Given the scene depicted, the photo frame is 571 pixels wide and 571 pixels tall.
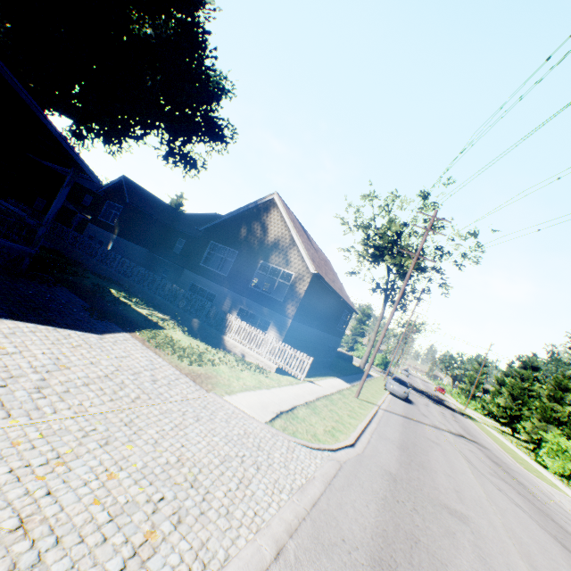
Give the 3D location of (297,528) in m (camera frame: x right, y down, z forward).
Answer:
(0.19, 3.74, 4.39)

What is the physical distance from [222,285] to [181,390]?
14.0 metres

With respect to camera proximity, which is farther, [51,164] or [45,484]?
[51,164]

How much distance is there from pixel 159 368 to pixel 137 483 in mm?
4475

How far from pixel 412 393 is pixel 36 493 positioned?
4000 cm

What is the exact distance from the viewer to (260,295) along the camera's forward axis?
64.0 feet

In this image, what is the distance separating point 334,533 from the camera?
464 cm

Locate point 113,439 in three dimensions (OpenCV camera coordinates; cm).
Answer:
(-270, 242, 448)

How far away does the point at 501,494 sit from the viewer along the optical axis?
1098 centimetres

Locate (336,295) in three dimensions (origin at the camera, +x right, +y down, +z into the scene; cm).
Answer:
(430, 86, 2392)

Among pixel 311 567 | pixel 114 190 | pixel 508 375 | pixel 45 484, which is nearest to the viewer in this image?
pixel 45 484

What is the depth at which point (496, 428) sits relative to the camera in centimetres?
4131

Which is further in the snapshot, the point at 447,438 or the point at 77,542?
the point at 447,438

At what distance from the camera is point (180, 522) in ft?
11.7

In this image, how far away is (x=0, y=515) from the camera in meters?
2.77

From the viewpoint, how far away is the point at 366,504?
19.6ft

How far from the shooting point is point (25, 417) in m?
4.16

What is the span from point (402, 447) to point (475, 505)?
2820mm

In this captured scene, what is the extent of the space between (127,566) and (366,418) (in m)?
11.4

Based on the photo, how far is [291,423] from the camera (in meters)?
8.20

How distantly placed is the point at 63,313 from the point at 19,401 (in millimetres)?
5279

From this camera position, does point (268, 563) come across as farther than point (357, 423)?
No

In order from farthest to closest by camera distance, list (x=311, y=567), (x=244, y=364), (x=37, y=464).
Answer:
(x=244, y=364), (x=311, y=567), (x=37, y=464)
